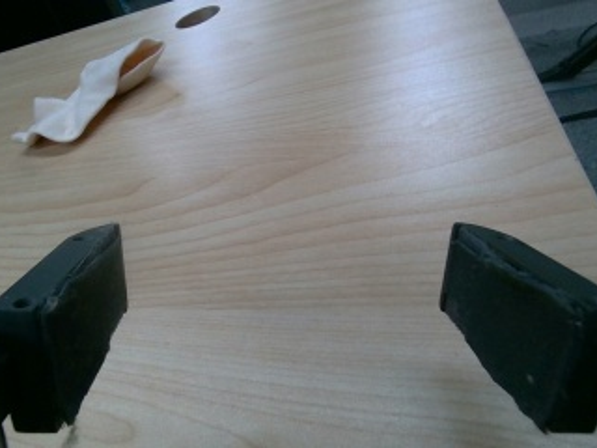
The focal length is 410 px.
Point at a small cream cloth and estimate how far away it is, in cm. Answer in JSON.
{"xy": [112, 73], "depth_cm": 31.1}
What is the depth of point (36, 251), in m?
0.22
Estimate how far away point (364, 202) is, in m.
0.17
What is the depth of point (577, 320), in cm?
5.8
